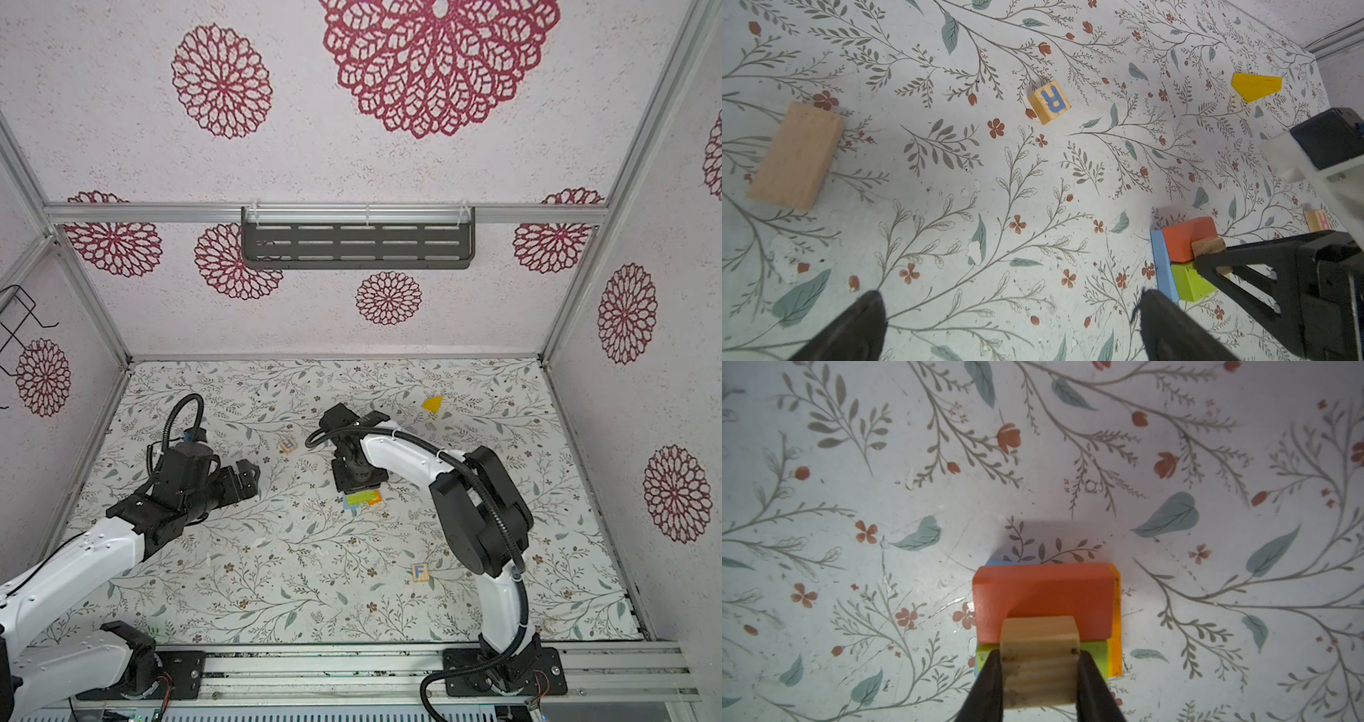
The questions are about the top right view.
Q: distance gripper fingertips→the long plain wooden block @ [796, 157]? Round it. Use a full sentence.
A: The Euclidean distance from the gripper fingertips to the long plain wooden block @ [796, 157] is 16 centimetres.
